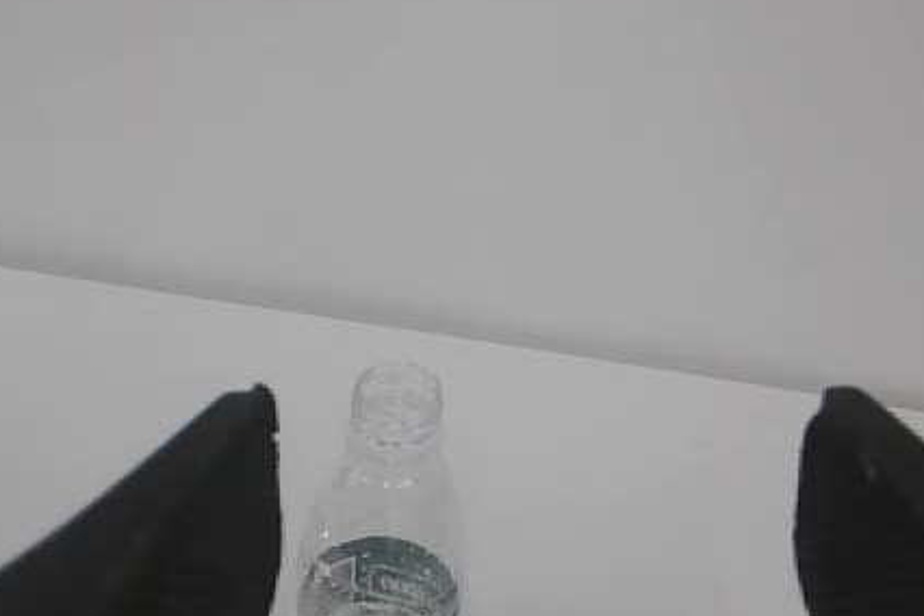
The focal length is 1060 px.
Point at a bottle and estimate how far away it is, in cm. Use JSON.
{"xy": [378, 549], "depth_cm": 35.5}
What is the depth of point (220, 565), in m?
0.099
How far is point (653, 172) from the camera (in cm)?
61.6
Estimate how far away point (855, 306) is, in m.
0.646
